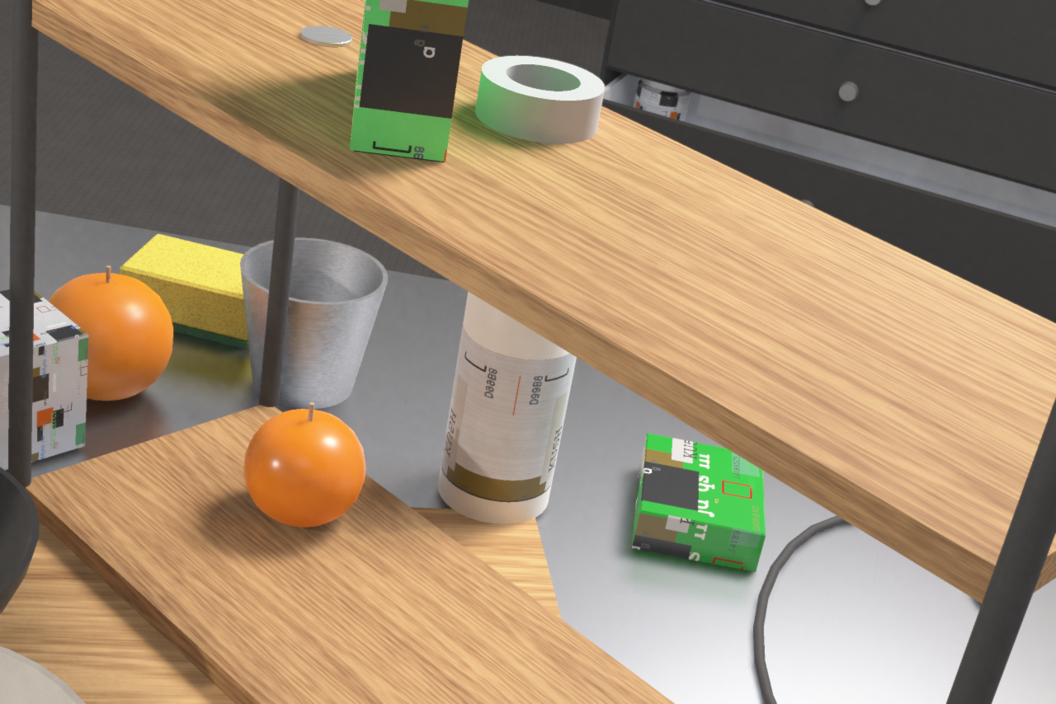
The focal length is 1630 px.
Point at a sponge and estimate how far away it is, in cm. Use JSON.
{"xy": [195, 287], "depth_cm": 103.5}
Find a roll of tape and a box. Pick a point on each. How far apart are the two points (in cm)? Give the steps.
Roll of tape: at (538, 108), depth ~ 66.7 cm
Box: at (699, 504), depth ~ 92.3 cm
Gap across the image ~ 20.7 cm
Depth gap = 92.3 - 66.7 = 25.6 cm
Straight-line distance = sqrt(gap across the image**2 + depth gap**2) = sqrt(20.7**2 + 25.6**2) = 32.9 cm
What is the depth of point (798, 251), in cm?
61.6
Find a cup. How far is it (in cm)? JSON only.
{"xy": [315, 326], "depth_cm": 95.8}
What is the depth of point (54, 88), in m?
3.197
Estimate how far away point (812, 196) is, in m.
2.297
